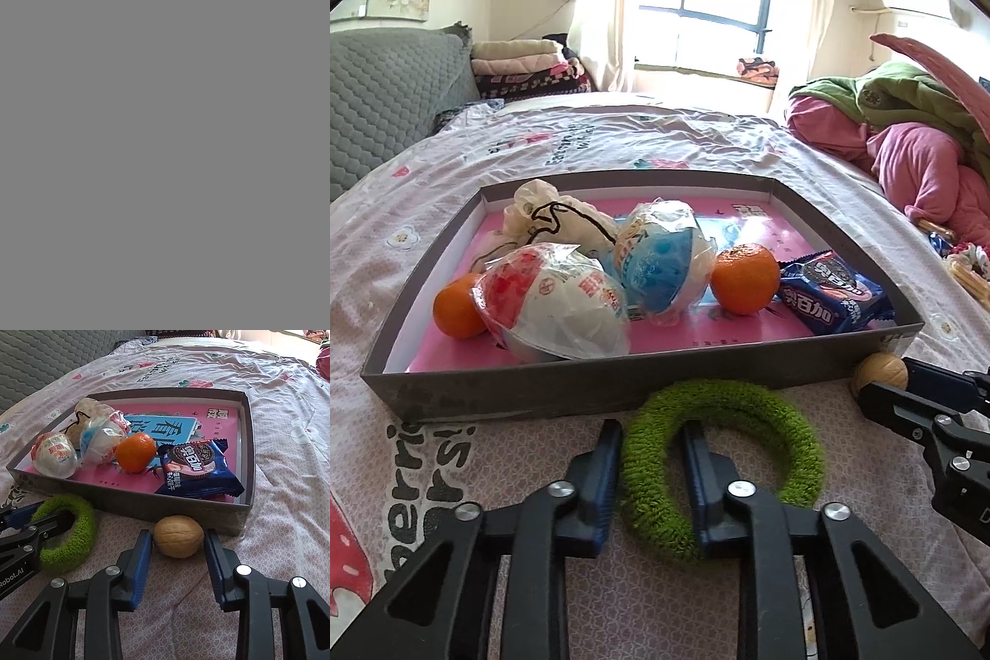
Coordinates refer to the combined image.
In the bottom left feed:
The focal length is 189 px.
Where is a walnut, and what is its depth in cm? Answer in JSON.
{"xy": [178, 532], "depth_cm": 11.1}
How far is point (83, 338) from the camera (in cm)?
74.8
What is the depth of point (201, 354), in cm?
54.8
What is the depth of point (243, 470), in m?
0.165
